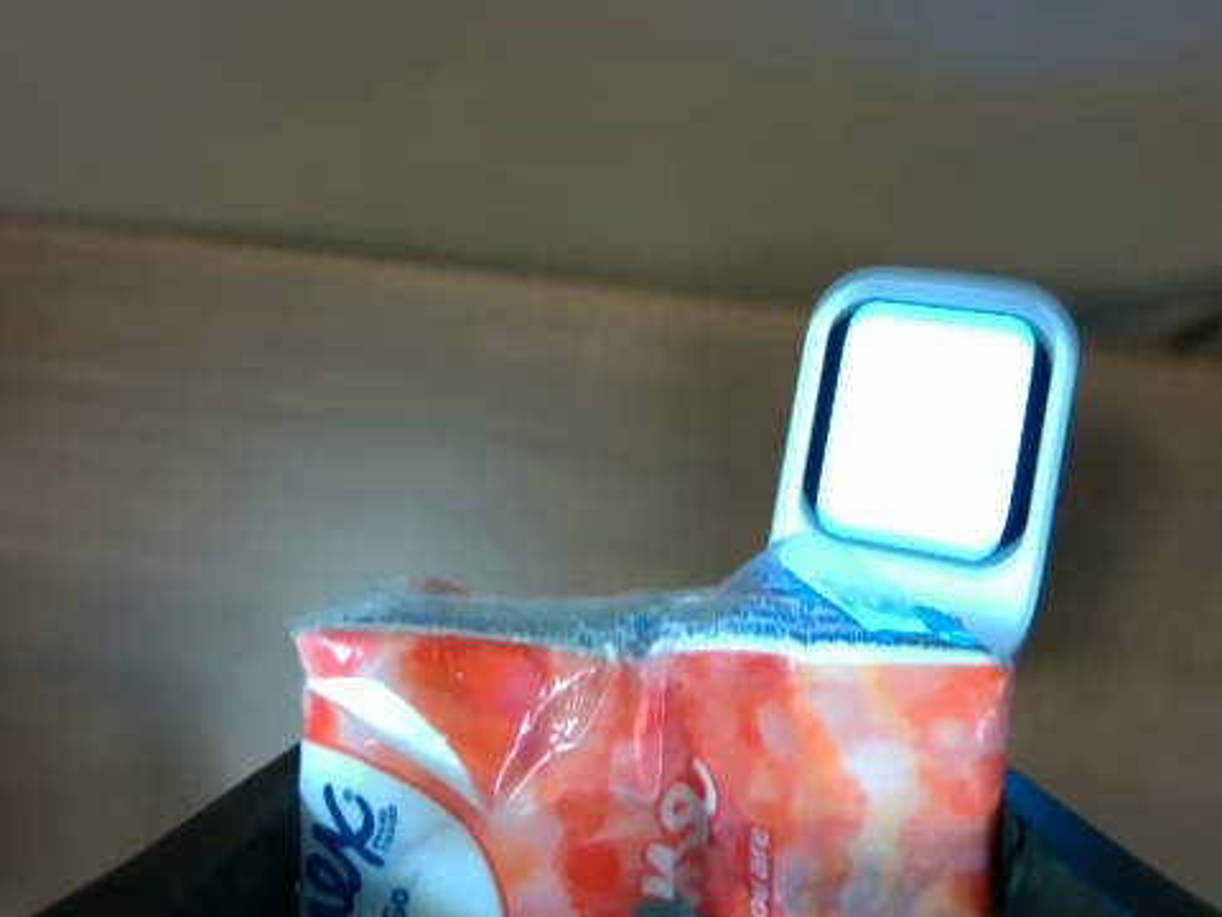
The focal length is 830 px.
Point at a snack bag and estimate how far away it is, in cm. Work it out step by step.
Pixel: (703, 752)
Endpoints: (304, 734), (1004, 734)
Apparent span = 1004 - 304 = 700 px
Real span ~ 6.4 cm
Distance = focal length * real span / apparent span = 830 * 6.4 / 700 = 7.6 cm
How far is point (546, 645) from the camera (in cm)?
7.5
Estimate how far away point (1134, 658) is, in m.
0.308
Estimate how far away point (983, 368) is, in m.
0.274
